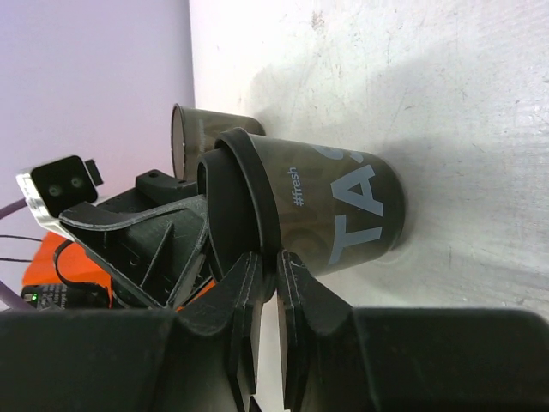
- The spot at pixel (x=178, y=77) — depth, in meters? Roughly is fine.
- Depth: 0.73 m.
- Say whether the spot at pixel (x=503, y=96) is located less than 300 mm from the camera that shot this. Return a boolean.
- true
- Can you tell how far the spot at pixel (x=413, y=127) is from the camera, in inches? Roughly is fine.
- Maybe 7 in.
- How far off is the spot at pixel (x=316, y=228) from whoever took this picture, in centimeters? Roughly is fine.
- I'd estimate 16 cm.
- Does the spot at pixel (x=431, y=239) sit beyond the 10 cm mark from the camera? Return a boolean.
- true
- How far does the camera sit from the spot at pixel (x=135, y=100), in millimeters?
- I'd say 696 mm.
